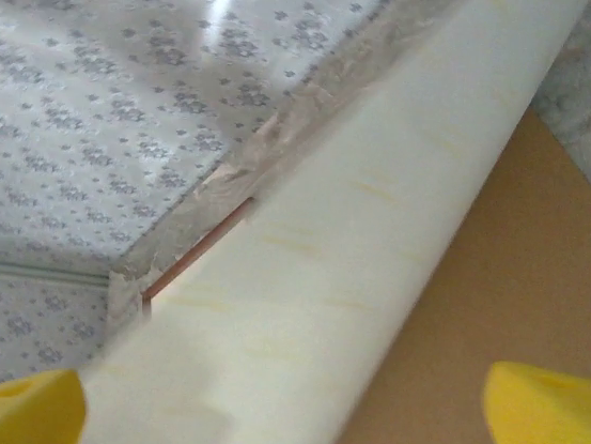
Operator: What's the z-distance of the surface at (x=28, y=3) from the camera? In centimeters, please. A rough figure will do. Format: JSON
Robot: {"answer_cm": 42}
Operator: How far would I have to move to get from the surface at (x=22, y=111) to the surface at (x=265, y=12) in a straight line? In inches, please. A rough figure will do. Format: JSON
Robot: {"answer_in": 14}
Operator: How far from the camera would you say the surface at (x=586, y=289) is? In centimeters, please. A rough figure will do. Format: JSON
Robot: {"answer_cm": 27}
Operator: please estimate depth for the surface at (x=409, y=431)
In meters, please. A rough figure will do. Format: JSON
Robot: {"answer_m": 0.34}
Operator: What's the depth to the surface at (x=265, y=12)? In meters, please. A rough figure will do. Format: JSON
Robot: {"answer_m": 0.47}
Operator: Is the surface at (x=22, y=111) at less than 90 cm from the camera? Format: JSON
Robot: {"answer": true}
